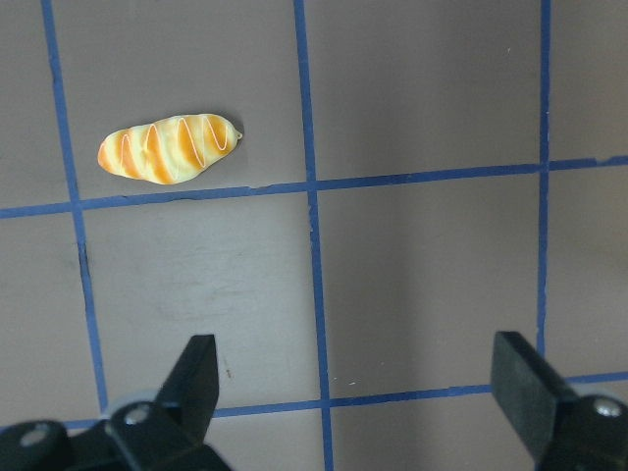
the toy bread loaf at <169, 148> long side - 13.6cm
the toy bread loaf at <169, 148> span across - 5.9cm
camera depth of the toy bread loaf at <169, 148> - 42.0cm
